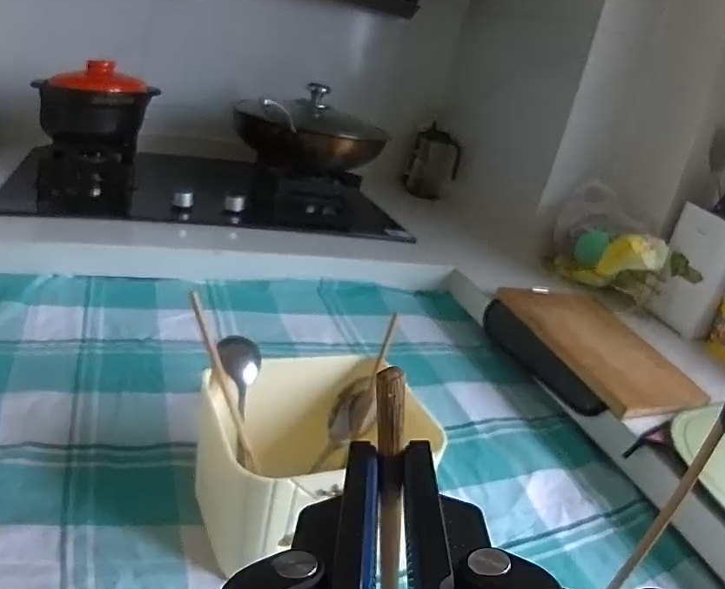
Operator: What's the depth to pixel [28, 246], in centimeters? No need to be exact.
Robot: 63 cm
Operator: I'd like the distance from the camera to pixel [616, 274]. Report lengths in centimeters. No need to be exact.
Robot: 93 cm
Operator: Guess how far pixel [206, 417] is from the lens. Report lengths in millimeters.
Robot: 362 mm
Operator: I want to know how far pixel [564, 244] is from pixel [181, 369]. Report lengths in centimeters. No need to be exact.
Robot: 78 cm
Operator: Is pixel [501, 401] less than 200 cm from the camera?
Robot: Yes
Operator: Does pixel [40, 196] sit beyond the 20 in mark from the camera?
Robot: Yes
